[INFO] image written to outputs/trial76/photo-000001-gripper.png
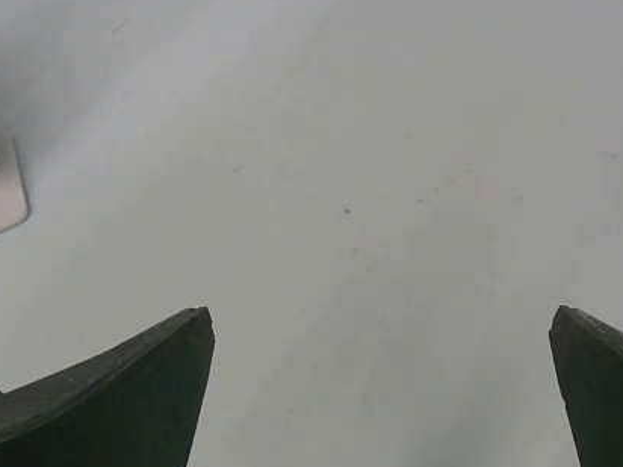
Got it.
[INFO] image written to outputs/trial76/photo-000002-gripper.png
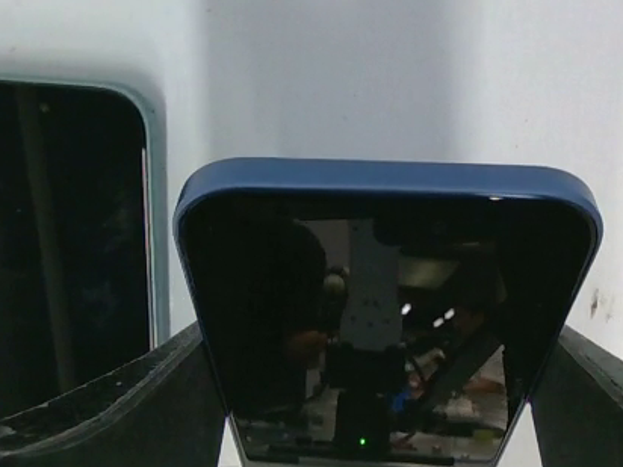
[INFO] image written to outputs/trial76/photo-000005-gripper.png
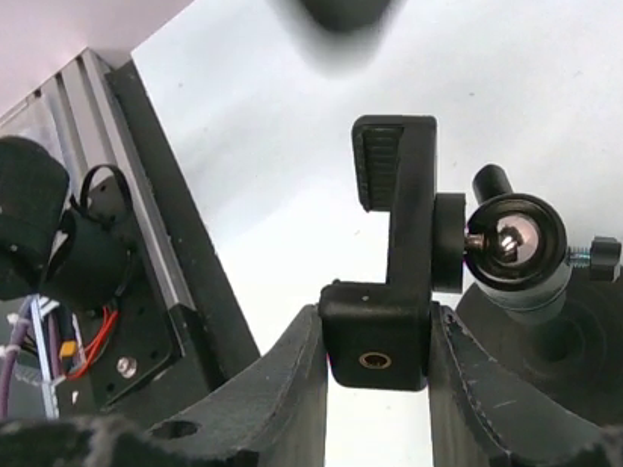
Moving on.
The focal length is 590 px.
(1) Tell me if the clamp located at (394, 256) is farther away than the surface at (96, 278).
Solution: no
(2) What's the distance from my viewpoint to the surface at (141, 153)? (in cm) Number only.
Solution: 56.1
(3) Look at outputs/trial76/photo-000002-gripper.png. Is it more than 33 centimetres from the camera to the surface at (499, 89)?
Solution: no
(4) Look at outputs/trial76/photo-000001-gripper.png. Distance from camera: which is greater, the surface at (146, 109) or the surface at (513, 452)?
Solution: surface at (146, 109)
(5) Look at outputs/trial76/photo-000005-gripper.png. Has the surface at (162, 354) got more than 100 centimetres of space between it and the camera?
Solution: no
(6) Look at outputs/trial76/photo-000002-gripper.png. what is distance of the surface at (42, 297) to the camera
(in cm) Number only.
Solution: 18.8
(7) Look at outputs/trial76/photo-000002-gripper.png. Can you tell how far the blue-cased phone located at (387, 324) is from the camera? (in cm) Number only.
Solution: 10.8
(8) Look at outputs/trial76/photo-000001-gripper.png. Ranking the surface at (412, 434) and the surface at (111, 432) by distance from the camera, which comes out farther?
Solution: surface at (412, 434)
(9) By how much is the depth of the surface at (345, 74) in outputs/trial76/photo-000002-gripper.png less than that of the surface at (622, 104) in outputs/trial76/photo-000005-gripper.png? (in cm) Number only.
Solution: 16.5
